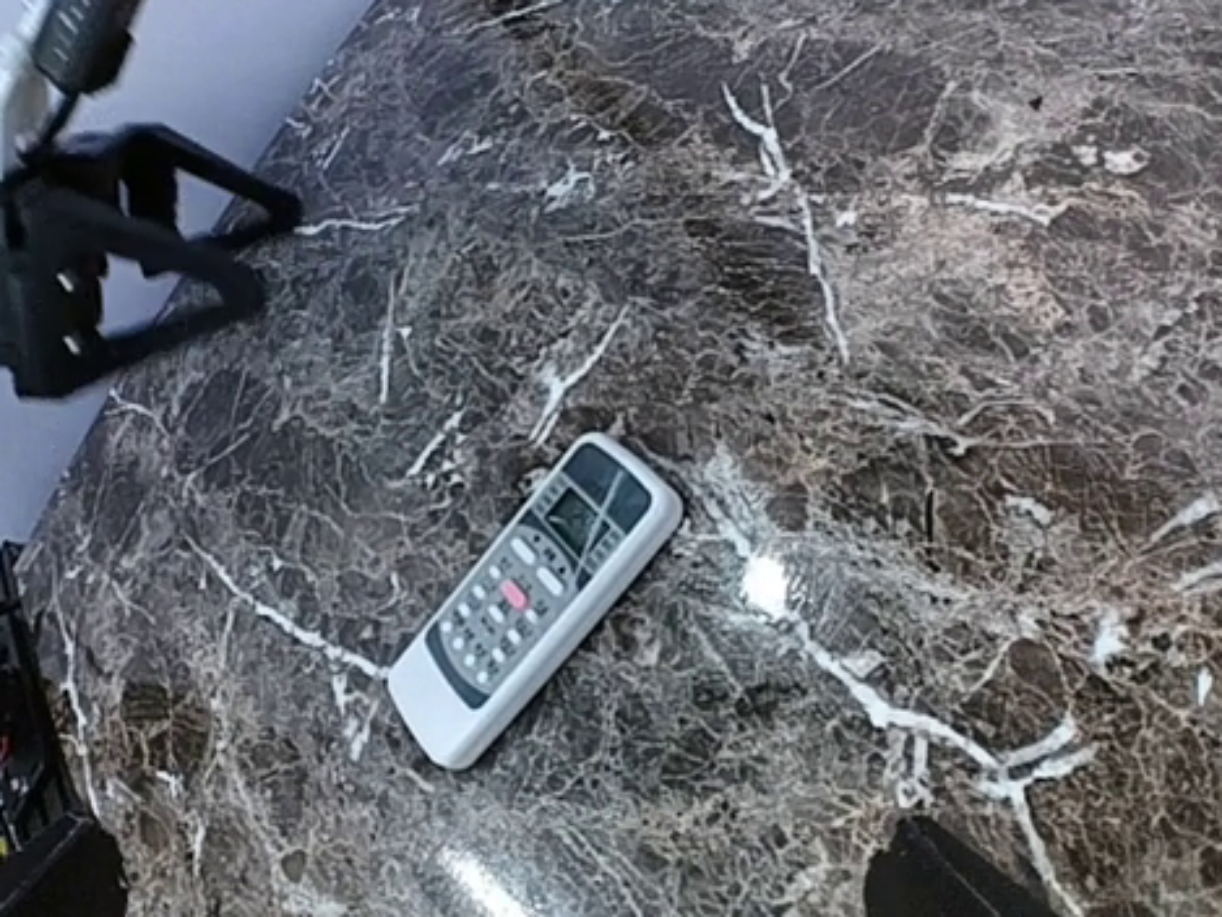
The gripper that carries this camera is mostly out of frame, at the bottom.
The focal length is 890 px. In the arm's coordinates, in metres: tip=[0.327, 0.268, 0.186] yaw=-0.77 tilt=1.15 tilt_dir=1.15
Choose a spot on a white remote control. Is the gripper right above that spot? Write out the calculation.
White remote control: pixel (600, 517)
Going straight down, the gripper lands at: (886, 887)
Offset right in the picture ≈ -0.076 m
Offset up in the picture ≈ 0.136 m
Picture right, in the arm's axes = (cos(yaw), sin(yaw)) = (cos(-0.77), sin(-0.77)) = (0.718, -0.696)
Picture up, in the arm's axes = (-sin(yaw), cos(yaw)) = (0.696, 0.718)
Move = offset right × picture right + offset up × picture up = -0.076 × (0.718, -0.696) + 0.136 × (0.696, 0.718) = (0.040, 0.151) m
New position = tip + move = (0.327, 0.268) + (0.040, 0.151) = (0.367, 0.419) m
Distance to move = √(0.040² + 0.151²) = 0.156 m
Lined up (within 0.02 m)? 0.156 ≥ 0.02, so no
